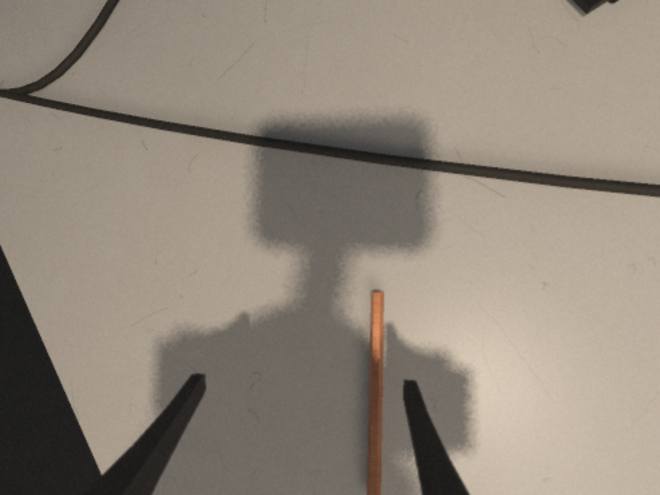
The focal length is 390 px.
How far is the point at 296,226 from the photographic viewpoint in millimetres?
174

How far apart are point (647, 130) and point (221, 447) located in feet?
0.69

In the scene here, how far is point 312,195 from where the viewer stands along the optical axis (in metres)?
0.17

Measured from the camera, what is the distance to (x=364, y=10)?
181mm

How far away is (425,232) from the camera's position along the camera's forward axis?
0.16 m

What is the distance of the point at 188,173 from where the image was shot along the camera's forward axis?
19.1 centimetres

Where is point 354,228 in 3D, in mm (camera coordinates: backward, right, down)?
(-168, 10, -9)

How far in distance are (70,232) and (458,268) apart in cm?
19.0

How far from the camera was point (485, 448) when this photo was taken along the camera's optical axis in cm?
14.6

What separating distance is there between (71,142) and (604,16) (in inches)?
10.37

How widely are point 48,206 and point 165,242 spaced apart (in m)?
0.07

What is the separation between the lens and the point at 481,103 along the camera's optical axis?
16.2 centimetres

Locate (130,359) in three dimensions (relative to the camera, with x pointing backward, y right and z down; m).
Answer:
(-0.184, -0.091, 0.050)

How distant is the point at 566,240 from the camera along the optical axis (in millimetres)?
148

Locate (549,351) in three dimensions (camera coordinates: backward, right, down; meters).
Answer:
(-0.145, 0.081, 0.038)

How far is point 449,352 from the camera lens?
6.01 inches

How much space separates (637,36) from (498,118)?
0.208 feet
